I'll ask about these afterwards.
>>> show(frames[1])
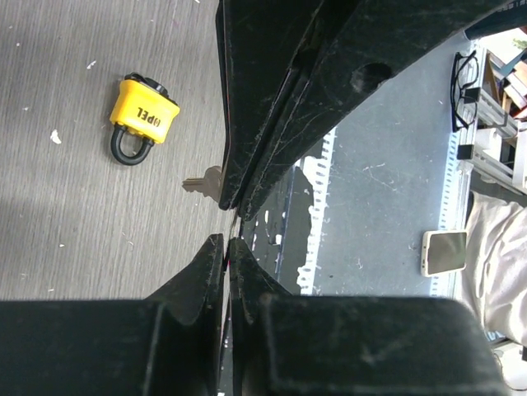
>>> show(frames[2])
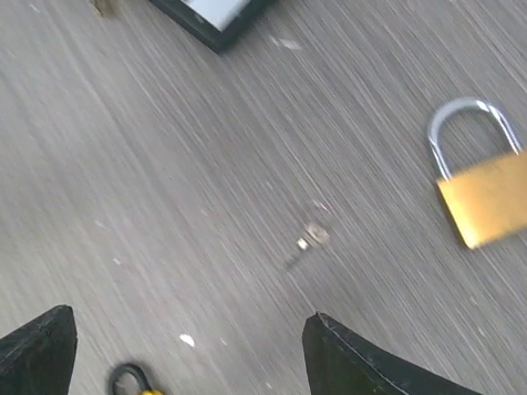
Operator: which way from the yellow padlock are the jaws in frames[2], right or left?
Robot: Left.
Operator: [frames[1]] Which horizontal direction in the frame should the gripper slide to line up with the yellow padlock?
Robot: Left.
